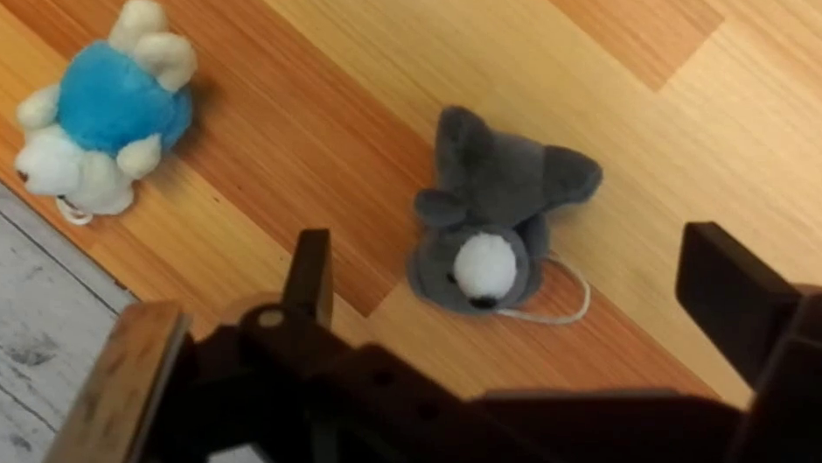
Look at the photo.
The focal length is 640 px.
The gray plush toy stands 40 millimetres high.
